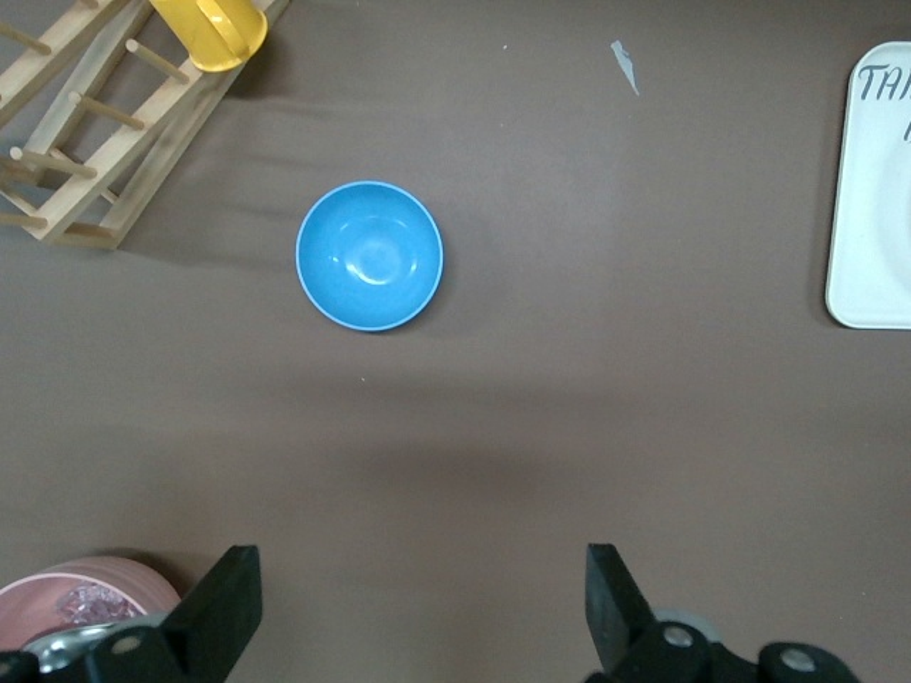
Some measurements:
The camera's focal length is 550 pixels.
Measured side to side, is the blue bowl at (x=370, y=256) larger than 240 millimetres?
No.

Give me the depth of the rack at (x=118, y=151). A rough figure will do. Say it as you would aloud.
Four hundred seventy-six millimetres.

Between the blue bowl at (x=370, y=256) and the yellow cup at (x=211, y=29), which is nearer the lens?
The yellow cup.

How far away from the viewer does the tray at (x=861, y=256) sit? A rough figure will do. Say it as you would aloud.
Five hundred thirty-seven millimetres.

